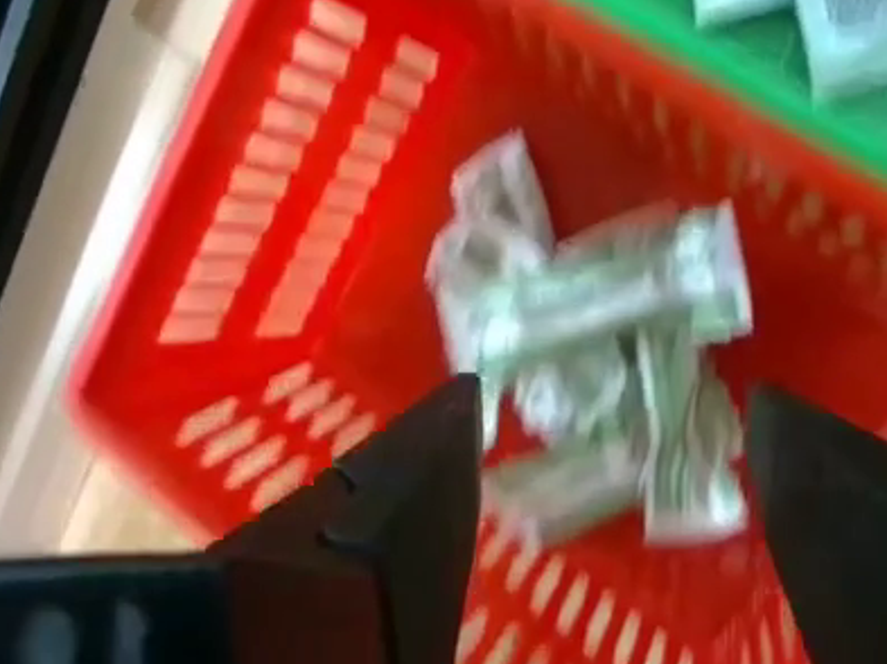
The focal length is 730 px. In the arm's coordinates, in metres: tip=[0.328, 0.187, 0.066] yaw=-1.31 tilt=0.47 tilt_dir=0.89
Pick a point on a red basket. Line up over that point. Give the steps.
Red basket: pixel (265, 344)
Spot straight below the gripper: (659, 385)
Error right in the image ≈ -0.094 m
Error up in the image ≈ 0.006 m
Image right, in the arm's axes = (cos(yaw), sin(yaw)) = (cos(-1.31), sin(-1.31)) = (0.258, -0.966)
Image up, in the arm's axes = (-sin(yaw), cos(yaw)) = (0.966, 0.258)
Move = error right × image right + error up × image up = -0.094 × (0.258, -0.966) + 0.006 × (0.966, 0.258) = (-0.018, 0.092) m
New position = tip + move = (0.328, 0.187) + (-0.018, 0.092) = (0.310, 0.279) m
Length of the move = √((-0.018)² + 0.092²) = 0.094 m
Lined up before moving (within 0.02 m)? 0.094 ≥ 0.02, so no
